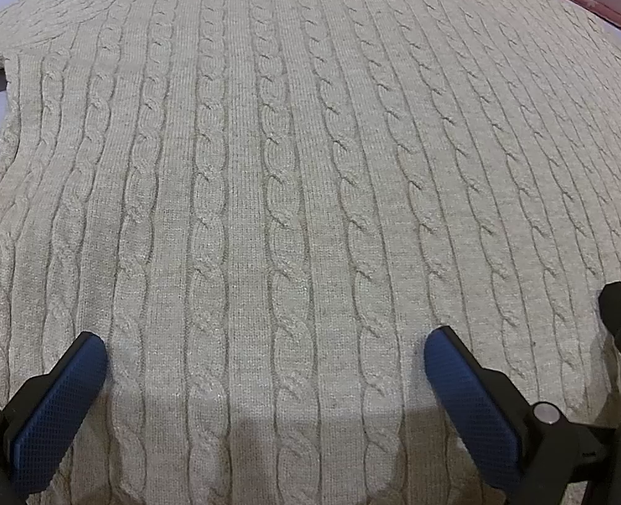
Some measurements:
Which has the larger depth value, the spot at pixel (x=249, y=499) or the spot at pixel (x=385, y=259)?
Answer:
The spot at pixel (x=385, y=259)
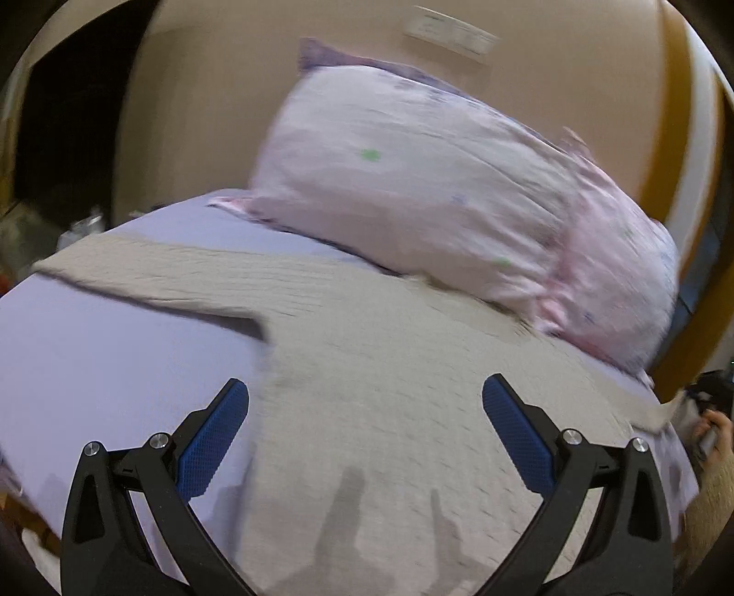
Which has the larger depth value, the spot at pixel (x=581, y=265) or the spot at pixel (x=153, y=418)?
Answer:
The spot at pixel (x=581, y=265)
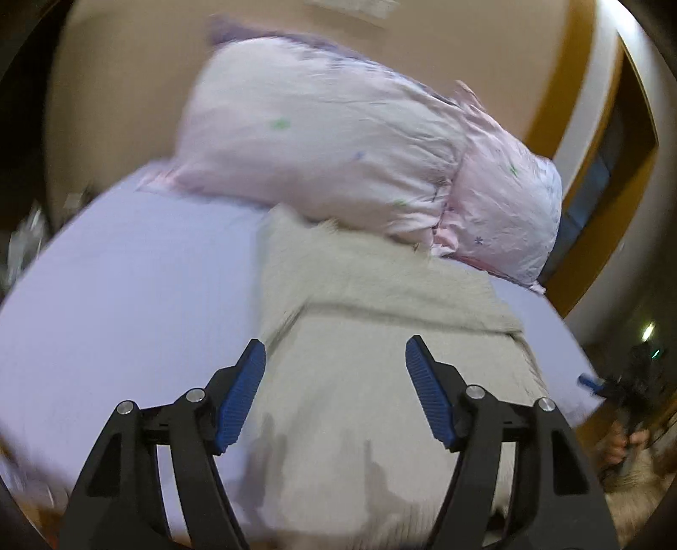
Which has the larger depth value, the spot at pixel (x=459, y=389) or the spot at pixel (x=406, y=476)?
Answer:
The spot at pixel (x=406, y=476)
